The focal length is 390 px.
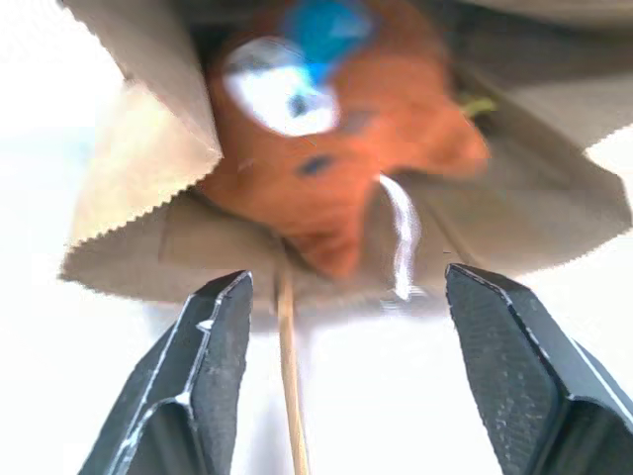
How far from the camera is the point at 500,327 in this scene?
74 mm

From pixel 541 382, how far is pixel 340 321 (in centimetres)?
8.9

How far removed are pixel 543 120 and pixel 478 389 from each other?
12.9 centimetres

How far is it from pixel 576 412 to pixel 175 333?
0.067 m

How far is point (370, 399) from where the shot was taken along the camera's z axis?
0.132m

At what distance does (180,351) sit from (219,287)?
0.020 metres

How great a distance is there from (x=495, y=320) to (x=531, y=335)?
12 mm

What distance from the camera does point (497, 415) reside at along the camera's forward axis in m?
0.076

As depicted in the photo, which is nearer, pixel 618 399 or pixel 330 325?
pixel 618 399

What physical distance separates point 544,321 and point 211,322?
0.060 metres

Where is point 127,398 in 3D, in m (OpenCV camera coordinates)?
(-0.029, 0.025, 0.061)

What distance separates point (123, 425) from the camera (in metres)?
0.058

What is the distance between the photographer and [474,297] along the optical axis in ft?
0.292

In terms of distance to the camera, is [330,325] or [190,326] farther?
[330,325]

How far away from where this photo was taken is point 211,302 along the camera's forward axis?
76 mm

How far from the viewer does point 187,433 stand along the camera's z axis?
0.200 ft

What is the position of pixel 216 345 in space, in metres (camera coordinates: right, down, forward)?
(-0.017, 0.020, 0.071)

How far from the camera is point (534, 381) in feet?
0.210

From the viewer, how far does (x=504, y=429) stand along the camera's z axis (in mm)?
72

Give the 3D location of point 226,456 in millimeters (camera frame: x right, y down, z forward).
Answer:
(-16, 42, 73)
